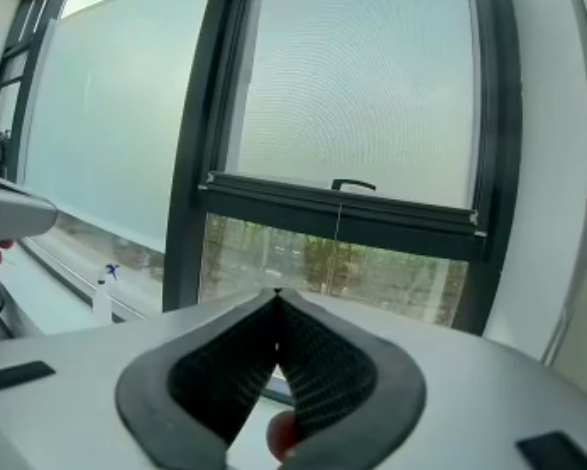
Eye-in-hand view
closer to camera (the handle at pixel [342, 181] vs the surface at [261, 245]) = the handle at pixel [342, 181]
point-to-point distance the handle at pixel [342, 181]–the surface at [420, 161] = 23.5 cm
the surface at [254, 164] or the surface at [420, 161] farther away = the surface at [254, 164]
